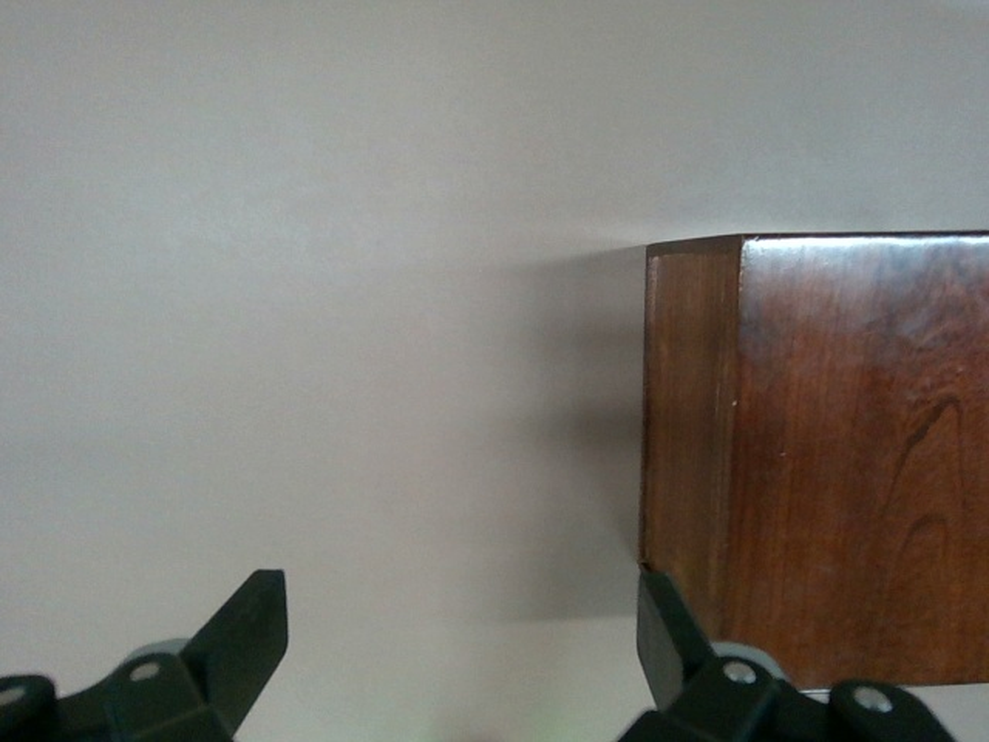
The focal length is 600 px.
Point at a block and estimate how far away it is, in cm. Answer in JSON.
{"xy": [815, 447], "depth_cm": 41.9}
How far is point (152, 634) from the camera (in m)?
0.645
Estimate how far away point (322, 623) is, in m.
0.654
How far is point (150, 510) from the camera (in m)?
0.622
